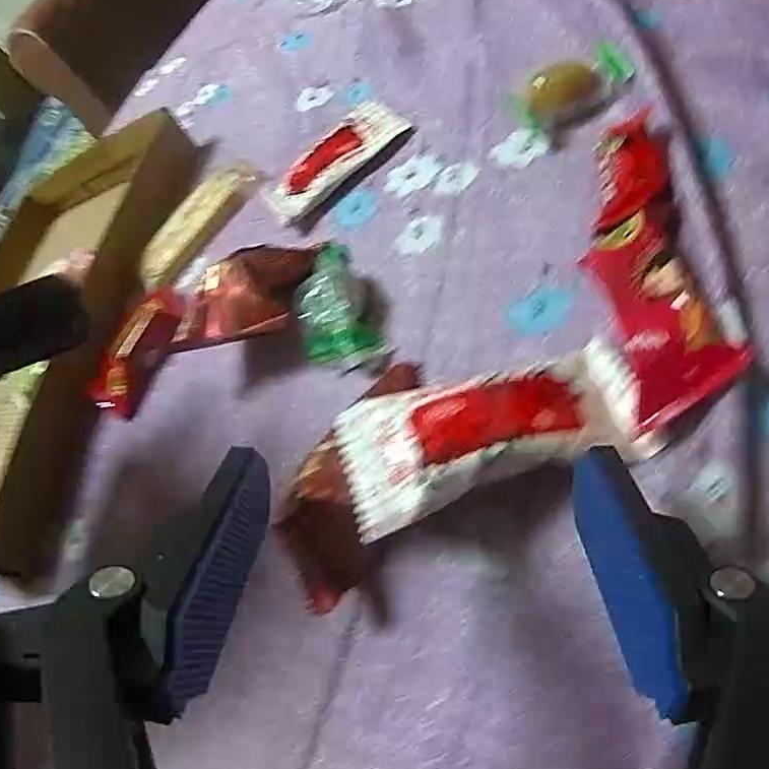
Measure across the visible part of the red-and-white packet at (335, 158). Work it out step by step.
True size ~ 7.2 cm
Edges: (273, 210), (392, 111)
Size in pixels = sqrt((392 - 273)**2 + (210 - 111)**2) = 155 px
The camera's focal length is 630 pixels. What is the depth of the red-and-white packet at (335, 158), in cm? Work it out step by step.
Distance from the camera = focal length * true size / size in pixels = 630 * 7.2 / 155 = 29.3 cm
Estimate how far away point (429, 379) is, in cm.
19.4
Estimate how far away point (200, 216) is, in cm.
32.0
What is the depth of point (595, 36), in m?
0.23
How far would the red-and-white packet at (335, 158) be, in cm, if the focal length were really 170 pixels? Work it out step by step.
Distance from the camera = focal length * true size / size in pixels = 170 * 7.2 / 155 = 7.9 cm
